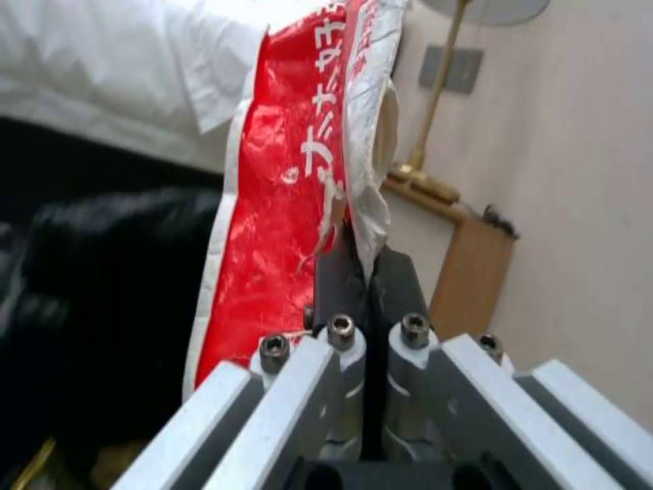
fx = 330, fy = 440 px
(1) When you look at this photo, can you tell me which of the two, the packet at [286, 183] or the spot at pixel [524, 322], is positioned farther away from the camera that took it?
Solution: the spot at pixel [524, 322]
(2) Give me the depth of the spot at pixel [522, 203]. A rough figure will do.
Solution: approximately 82 centimetres
(3) I'd like the distance from the camera to the spot at pixel [434, 126]. A rough figure will do.
Solution: approximately 100 centimetres
(4) What is the true 3D distance from the spot at pixel [186, 120] to the packet at [286, 183]? A rough figure will do.
Solution: approximately 53 centimetres
(5) How long would a straight line from the spot at pixel [571, 95] to the spot at pixel [446, 231] be? A rough figure will do.
Solution: approximately 47 centimetres
(6) Estimate the distance that separates the spot at pixel [434, 126] and the spot at pixel [522, 203]. A rough figure will do.
Solution: approximately 31 centimetres
(7) Depth to the spot at pixel [130, 64], please. A rough figure will do.
Solution: approximately 55 centimetres
